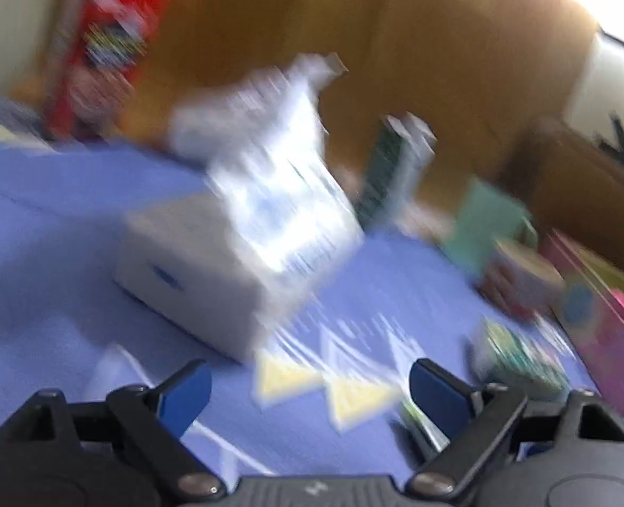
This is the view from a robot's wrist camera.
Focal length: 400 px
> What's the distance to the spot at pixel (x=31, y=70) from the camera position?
About 0.419m.
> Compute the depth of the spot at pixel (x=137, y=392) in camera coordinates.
About 0.091m.
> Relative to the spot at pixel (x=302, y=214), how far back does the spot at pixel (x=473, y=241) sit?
About 0.242m.
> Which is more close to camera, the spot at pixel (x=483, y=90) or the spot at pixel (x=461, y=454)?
The spot at pixel (x=461, y=454).
